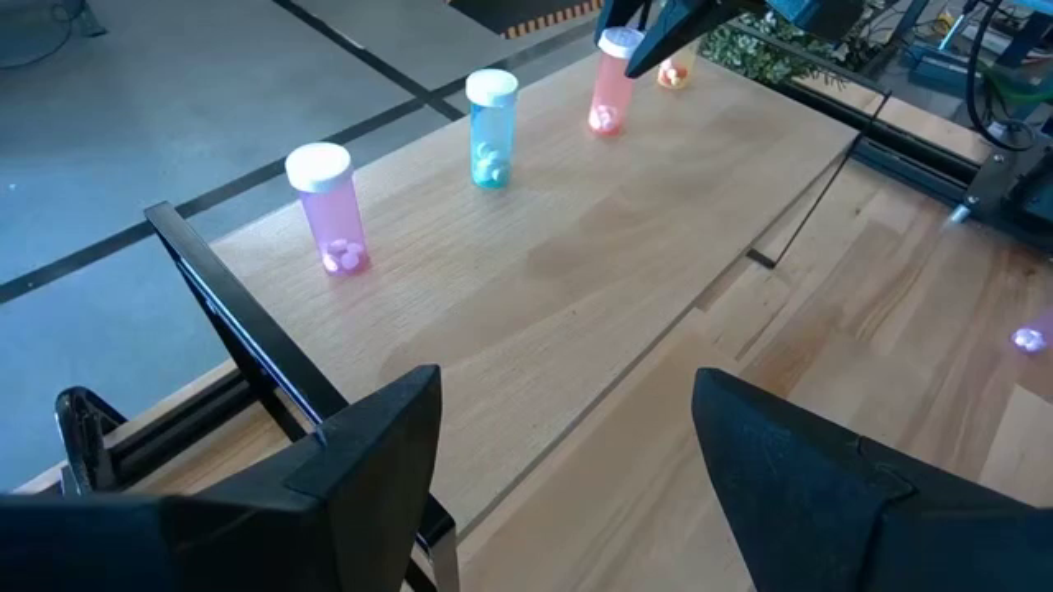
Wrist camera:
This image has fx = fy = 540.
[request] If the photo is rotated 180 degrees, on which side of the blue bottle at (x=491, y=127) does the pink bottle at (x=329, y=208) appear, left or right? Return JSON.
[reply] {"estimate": "right"}
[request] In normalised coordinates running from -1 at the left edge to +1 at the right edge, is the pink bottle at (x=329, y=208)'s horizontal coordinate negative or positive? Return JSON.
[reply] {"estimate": "negative"}
